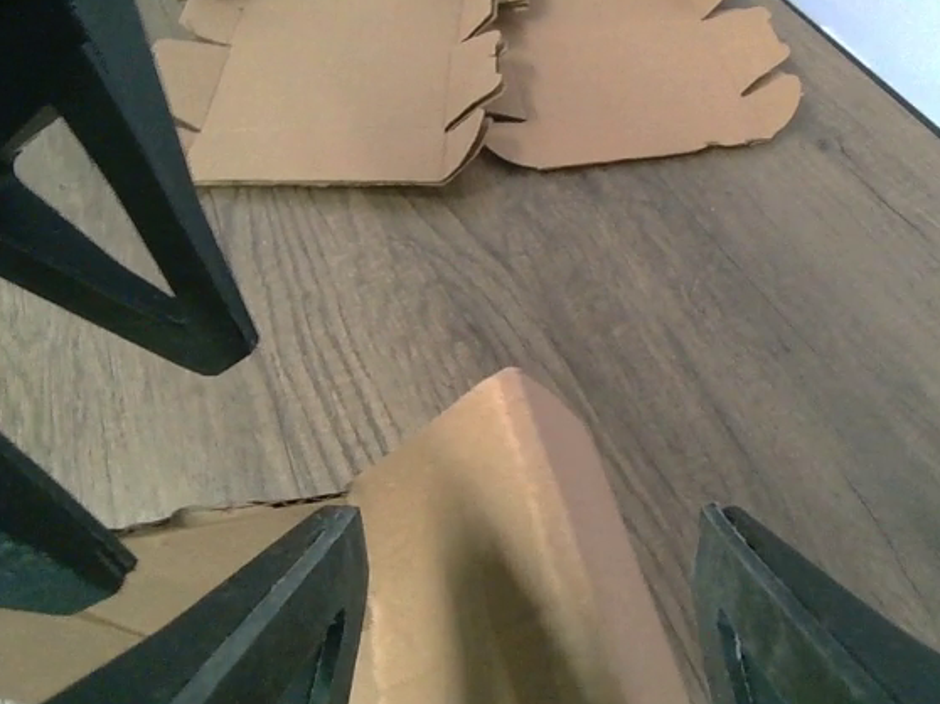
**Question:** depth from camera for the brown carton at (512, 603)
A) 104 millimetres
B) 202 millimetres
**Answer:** A) 104 millimetres

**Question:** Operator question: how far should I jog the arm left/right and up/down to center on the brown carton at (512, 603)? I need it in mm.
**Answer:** Left 3 millimetres and down 15 millimetres.

